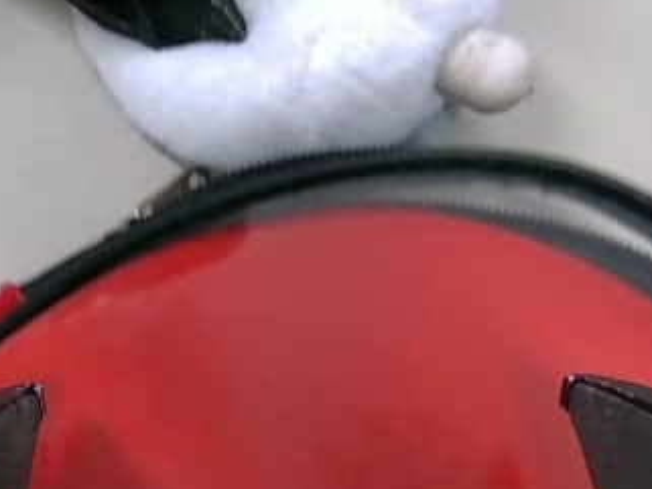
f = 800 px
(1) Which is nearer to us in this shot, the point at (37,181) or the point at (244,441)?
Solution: the point at (244,441)
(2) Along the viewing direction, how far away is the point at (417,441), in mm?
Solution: 112 mm
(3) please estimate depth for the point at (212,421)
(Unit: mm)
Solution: 109 mm
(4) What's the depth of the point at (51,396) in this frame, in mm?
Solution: 106 mm
